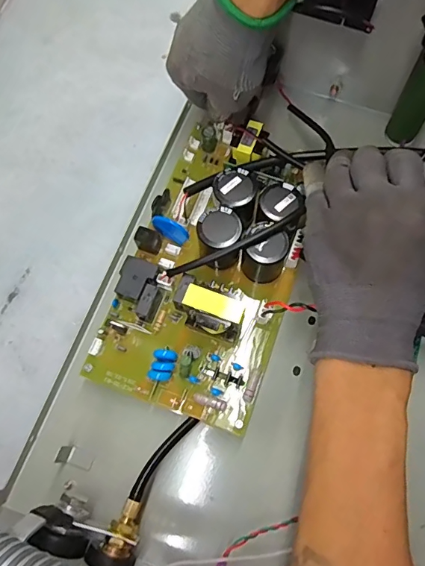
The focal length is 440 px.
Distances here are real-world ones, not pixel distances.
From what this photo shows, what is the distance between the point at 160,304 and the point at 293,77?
27.1 cm

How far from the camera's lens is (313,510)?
0.24 m

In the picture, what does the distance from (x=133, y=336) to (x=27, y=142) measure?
24.6 centimetres

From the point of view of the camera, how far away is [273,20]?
0.26m

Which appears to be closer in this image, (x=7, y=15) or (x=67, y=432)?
(x=67, y=432)

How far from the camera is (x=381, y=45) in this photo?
394 millimetres

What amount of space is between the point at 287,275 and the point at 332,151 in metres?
0.11

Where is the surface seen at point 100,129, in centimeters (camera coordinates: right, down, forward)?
(-11.4, -15.8, 46.2)

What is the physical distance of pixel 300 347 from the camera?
0.39 metres

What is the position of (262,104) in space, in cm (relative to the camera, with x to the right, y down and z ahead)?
(5.2, -18.3, 45.1)

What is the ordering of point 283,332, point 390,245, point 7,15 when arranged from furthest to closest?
1. point 7,15
2. point 283,332
3. point 390,245

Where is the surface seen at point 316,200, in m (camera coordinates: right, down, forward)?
(0.074, -0.058, 0.311)

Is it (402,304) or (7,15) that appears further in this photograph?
(7,15)

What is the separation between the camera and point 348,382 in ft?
0.85

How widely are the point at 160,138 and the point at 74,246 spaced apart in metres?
0.14

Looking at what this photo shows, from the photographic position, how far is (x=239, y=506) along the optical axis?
1.166 ft

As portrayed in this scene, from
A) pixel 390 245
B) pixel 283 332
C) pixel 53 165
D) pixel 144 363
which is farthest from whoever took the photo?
pixel 53 165

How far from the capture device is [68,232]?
0.43 meters

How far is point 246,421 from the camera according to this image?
0.33 metres

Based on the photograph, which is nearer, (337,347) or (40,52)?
(337,347)

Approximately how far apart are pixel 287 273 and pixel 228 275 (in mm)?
49

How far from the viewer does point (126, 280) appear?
1.138 feet

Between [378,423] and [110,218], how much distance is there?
0.30 meters
